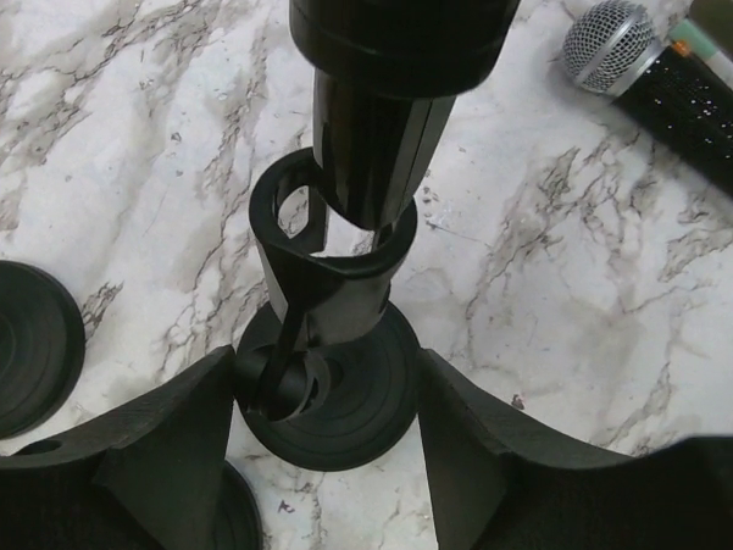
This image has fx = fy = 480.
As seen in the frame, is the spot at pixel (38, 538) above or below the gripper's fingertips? The spot at pixel (38, 538) appears below the gripper's fingertips in the frame.
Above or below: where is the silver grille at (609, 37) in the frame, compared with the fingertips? In the frame, the silver grille at (609, 37) is above the fingertips.
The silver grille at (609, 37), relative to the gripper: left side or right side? From what I can see, right.
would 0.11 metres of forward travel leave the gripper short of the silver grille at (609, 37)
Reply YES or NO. YES
